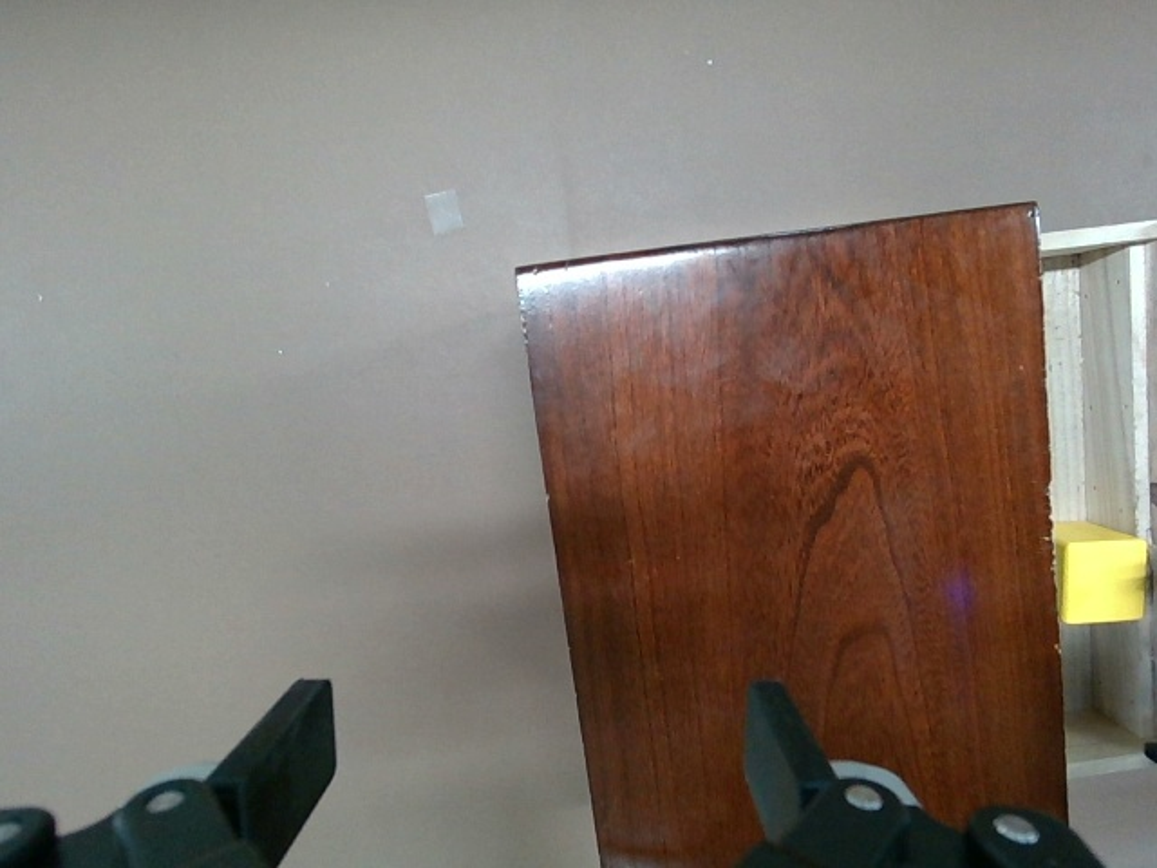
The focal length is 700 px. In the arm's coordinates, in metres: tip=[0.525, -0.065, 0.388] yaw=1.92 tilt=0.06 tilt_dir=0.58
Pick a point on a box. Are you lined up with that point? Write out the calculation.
Box: pixel (794, 525)
Going straight down, the gripper lands at: (558, 514)
Error right in the image ~ 0.118 m
Error up in the image ~ -0.010 m
Image right, in the arm's axes = (cos(yaw), sin(yaw)) = (cos(1.92), sin(1.92)) = (-0.342, 0.940)
Image up, in the arm's axes = (-sin(yaw), cos(yaw)) = (-0.940, -0.342)
Move = error right * image right + error up * image up = 0.118 * (-0.342, 0.940) + (-0.010) * (-0.940, -0.342) = (-0.031, 0.114) m
New position = tip + move = (0.525, -0.065) + (-0.031, 0.114) = (0.494, 0.049) m
Length of the move = sqrt((-0.031)**2 + 0.114**2) = 0.118 m
Lined up (within 0.02 m)? 0.118 >= 0.02, so no
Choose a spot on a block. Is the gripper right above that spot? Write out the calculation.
Block: pixel (1098, 574)
Going straight down, the gripper lands at: (558, 514)
Error right in the image ~ 0.309 m
Error up in the image ~ -0.056 m
Image right, in the arm's axes = (cos(yaw), sin(yaw)) = (cos(1.92), sin(1.92)) = (-0.342, 0.940)
Image up, in the arm's axes = (-sin(yaw), cos(yaw)) = (-0.940, -0.342)
Move = error right * image right + error up * image up = 0.309 * (-0.342, 0.940) + (-0.056) * (-0.940, -0.342) = (-0.053, 0.310) m
New position = tip + move = (0.525, -0.065) + (-0.053, 0.310) = (0.472, 0.245) m
Length of the move = sqrt((-0.053)**2 + 0.310**2) = 0.314 m
Lined up (within 0.02 m)? 0.314 >= 0.02, so no
